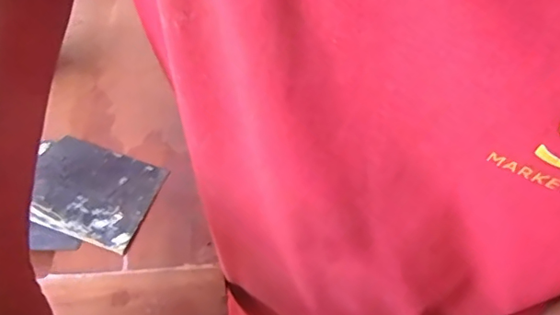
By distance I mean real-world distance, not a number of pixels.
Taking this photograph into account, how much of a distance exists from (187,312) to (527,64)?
267mm

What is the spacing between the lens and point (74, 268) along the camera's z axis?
381 mm

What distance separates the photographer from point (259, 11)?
22.9cm

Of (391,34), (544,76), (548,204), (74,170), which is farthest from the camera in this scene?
(74,170)

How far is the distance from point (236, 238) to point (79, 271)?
124mm

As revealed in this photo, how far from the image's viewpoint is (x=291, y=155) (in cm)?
26.7

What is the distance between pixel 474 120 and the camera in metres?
0.23

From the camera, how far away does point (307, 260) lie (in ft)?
1.00

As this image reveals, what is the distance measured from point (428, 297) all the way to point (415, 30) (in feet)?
0.58

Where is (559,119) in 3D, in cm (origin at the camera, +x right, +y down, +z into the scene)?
(11.3, -1.5, 20.7)

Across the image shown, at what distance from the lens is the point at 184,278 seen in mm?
379

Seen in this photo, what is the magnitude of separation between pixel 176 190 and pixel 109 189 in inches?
2.07

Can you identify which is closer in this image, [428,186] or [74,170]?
[428,186]

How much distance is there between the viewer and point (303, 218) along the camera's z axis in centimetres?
28.7

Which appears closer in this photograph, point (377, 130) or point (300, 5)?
point (300, 5)

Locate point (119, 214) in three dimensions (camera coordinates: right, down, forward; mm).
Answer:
(-125, 44, 417)

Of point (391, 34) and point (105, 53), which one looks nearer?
point (391, 34)

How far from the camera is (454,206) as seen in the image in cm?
27.6

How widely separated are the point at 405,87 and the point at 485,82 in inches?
1.43

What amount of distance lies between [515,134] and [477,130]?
0.02 m

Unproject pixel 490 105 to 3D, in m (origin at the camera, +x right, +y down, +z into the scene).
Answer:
(0.089, -0.022, 0.218)

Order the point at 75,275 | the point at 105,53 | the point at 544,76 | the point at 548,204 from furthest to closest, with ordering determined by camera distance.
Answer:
1. the point at 105,53
2. the point at 75,275
3. the point at 548,204
4. the point at 544,76

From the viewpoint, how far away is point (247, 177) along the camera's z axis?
11.57 inches
